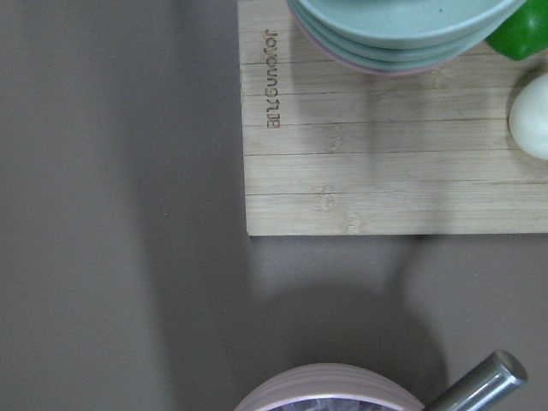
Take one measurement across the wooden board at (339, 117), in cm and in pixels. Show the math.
Real size ≈ 19.4 cm
Endpoints: (242, 117), (506, 117)
Size in pixels = 506 - 242 = 264 px
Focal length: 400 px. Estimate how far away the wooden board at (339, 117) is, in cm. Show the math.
Depth = focal length · real size / size in pixels = 400 · 19.4 / 264 = 29.4 cm
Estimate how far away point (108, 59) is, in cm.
31.4
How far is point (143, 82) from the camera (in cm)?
31.5
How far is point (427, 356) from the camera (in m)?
0.336
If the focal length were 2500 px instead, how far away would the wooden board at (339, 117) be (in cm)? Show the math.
Depth = focal length · real size / size in pixels = 2500 · 19.4 / 264 = 183.7 cm
